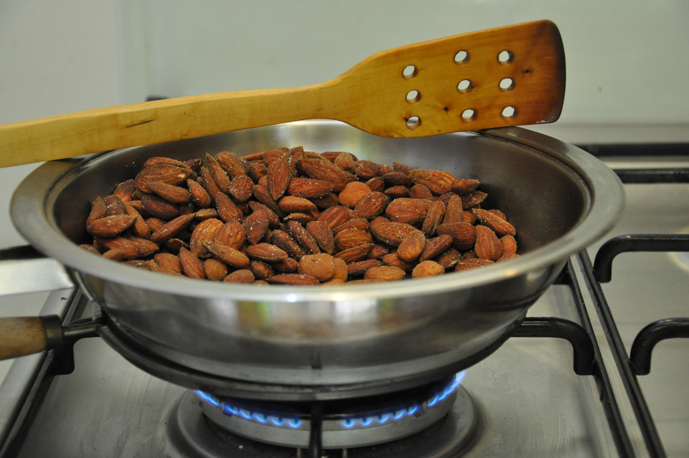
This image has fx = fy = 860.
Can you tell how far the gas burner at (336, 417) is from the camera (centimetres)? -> 34.6 cm.
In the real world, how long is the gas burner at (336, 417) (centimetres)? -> 9.8 cm.
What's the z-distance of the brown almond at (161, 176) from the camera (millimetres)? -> 420 mm.
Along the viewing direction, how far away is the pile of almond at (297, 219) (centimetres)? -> 41.4 cm.
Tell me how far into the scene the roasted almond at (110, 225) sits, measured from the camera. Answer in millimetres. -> 385 mm.
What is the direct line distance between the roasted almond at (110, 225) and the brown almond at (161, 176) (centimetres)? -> 4.5 cm.
